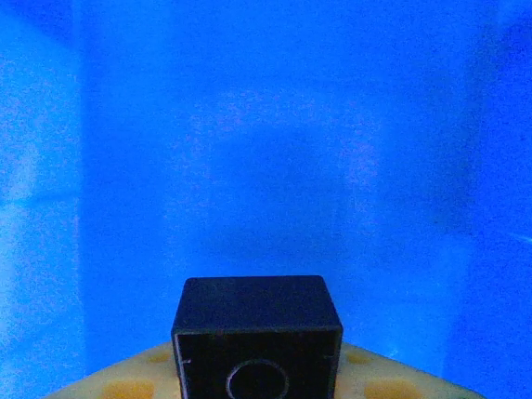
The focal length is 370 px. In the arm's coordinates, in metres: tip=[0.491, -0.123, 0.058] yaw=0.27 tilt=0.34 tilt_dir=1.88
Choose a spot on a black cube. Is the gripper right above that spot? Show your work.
Black cube: at (257, 361)
Where the gripper would land: (257, 362)
Error right in the image ≈ 0.000 m
Error up in the image ≈ 0.011 m
Image right, in the arm's axes = (cos(yaw), sin(yaw)) = (cos(0.27), sin(0.27)) = (0.964, 0.267)
Image up, in the arm's axes = (-sin(yaw), cos(yaw)) = (-0.267, 0.964)
Move = error right × image right + error up × image up = 0.000 × (0.964, 0.267) + 0.011 × (-0.267, 0.964) = (-0.003, 0.011) m
New position = tip + move = (0.491, -0.123) + (-0.003, 0.011) = (0.488, -0.112) m
Length of the move = √((-0.003)² + 0.011²) = 0.011 m
Lined up (within 0.02 m)? 0.011 < 0.02, so yes
